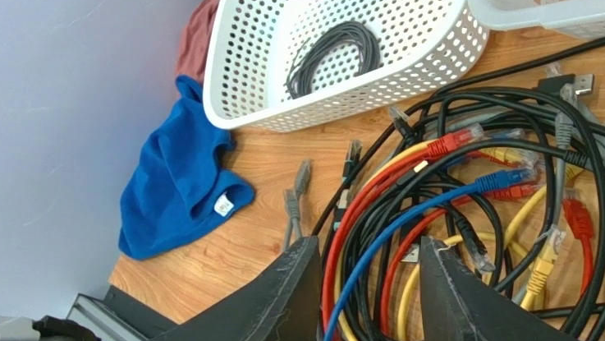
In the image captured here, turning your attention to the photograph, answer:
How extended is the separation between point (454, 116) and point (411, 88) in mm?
49

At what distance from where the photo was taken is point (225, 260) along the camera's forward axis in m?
0.620

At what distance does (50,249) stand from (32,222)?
0.158 ft

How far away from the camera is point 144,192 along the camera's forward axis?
78.4cm

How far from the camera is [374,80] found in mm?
439

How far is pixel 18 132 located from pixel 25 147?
0.073ft

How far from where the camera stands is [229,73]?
2.173ft

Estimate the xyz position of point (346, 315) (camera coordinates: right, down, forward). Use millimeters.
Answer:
(35, 112, 407)

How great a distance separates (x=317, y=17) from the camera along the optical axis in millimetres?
670

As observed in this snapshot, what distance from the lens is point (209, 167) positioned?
0.714m

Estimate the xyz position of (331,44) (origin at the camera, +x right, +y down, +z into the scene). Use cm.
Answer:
(3.6, -14.6, 62.4)

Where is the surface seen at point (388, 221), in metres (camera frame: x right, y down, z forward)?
(0.070, 0.041, 0.417)

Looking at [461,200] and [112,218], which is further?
[112,218]

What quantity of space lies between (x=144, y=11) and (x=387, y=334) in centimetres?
68.7

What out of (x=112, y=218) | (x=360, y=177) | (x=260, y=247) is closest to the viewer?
(x=360, y=177)

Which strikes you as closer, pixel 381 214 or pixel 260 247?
pixel 381 214

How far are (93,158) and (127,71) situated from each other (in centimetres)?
14.4

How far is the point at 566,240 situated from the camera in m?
0.339

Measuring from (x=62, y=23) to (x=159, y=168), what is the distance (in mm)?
255

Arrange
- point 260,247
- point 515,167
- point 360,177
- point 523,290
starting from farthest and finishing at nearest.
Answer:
point 260,247, point 360,177, point 515,167, point 523,290

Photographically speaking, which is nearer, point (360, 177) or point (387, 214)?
point (387, 214)

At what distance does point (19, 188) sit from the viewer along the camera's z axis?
0.792 m

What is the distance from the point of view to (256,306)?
95 millimetres
